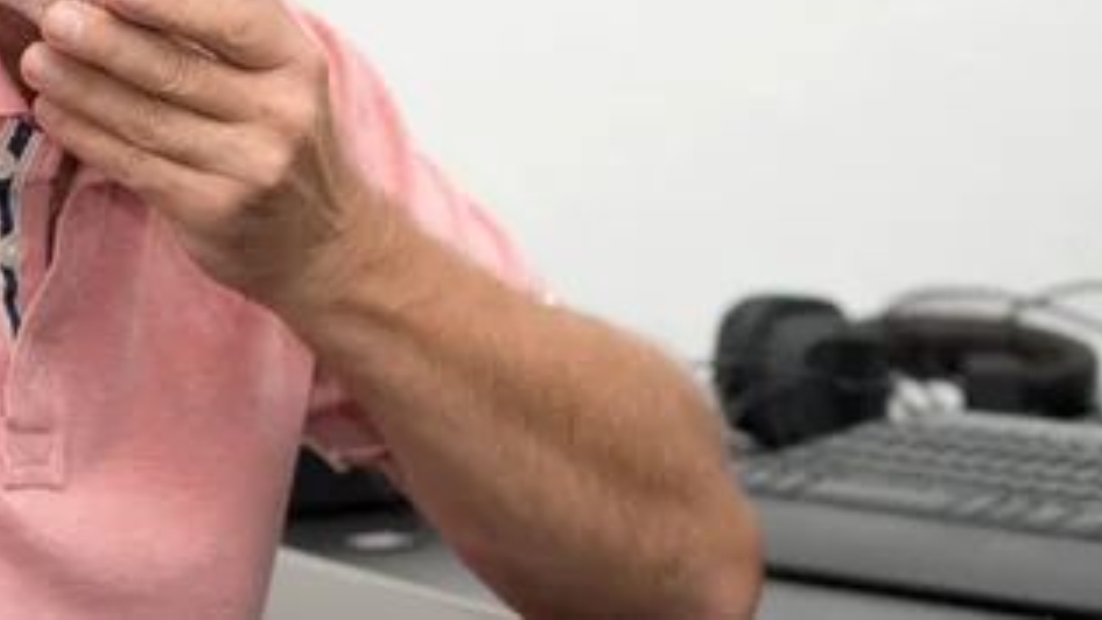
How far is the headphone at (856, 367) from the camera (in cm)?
224.2
